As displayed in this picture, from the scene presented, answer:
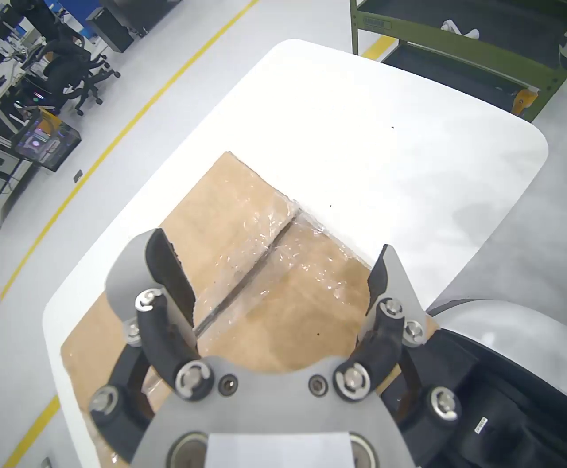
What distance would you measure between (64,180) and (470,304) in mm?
3153

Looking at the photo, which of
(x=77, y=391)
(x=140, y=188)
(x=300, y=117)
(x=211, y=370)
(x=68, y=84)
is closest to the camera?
(x=211, y=370)

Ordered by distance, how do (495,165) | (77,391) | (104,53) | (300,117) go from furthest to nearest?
1. (104,53)
2. (300,117)
3. (495,165)
4. (77,391)

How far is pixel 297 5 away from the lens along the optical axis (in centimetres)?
169.3

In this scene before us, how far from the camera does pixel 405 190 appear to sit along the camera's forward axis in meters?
0.315

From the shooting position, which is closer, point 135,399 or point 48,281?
point 135,399

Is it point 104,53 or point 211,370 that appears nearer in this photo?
point 211,370

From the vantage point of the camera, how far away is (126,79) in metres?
2.300

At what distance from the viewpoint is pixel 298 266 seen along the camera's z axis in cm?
16.3

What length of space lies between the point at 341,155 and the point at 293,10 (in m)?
2.222

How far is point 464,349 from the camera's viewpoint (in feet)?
1.614

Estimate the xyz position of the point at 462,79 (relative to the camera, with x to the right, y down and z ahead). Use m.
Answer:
(0.794, -0.671, 0.825)

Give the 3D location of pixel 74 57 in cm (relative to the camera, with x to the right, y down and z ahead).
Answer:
(-227.9, -202.1, 211.0)

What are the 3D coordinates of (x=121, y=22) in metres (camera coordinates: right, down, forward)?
(-2.062, -2.843, 2.509)

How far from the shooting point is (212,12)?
2.156 m

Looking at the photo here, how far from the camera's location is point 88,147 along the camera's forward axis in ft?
6.770

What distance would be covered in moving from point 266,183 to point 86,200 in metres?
2.294

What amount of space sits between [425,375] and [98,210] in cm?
219.1

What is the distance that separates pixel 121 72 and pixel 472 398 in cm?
391.3

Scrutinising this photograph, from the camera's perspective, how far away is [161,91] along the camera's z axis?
1927 millimetres

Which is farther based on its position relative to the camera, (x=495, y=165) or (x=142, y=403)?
(x=495, y=165)

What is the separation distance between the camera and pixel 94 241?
153.9 centimetres

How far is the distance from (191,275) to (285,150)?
0.311 meters
